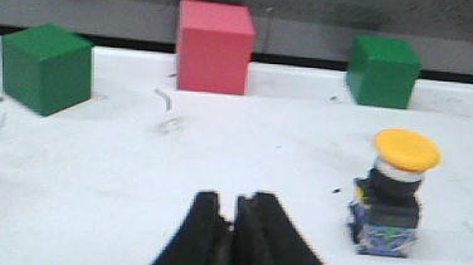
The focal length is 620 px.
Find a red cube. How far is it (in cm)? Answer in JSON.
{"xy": [214, 33], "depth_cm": 49.4}
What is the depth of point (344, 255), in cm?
37.6
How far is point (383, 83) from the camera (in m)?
0.537
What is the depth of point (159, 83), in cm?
52.5
